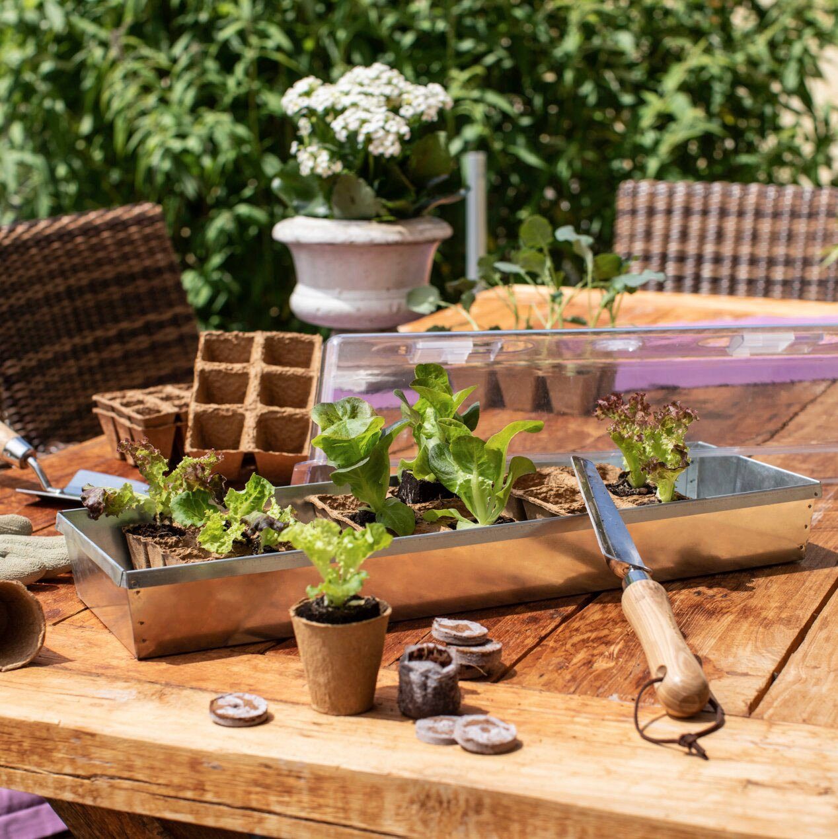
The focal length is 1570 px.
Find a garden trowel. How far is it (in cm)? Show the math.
Pixel: (644, 602)
Opposite edges: (573, 456), (694, 713)
Apparent span = √((694 - 573)² + (713 - 456)²) = 284 px
Real span ≈ 20.6 cm
Depth = focal length × real span / apparent span = 1570 × 20.6 / 284 = 113.9 cm
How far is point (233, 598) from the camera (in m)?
1.180
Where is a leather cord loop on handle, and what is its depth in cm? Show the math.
Pixel: (686, 738)
Opposite edges: (634, 710), (716, 730)
Apparent span = √((716 - 634)² + (730 - 710)²) = 84 px
Real span ≈ 5.7 cm
Depth = focal length × real span / apparent span = 1570 × 5.7 / 84 = 106.5 cm
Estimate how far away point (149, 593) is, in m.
1.152
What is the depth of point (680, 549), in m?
1.322
